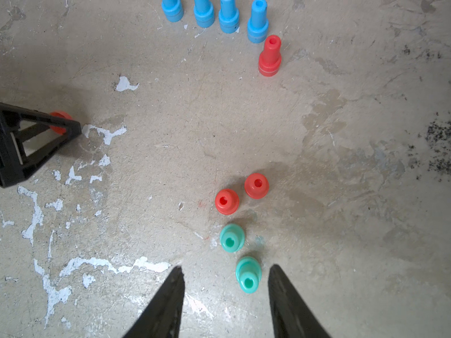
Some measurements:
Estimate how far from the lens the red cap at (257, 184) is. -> About 186 millimetres.
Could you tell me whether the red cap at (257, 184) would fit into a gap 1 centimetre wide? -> no
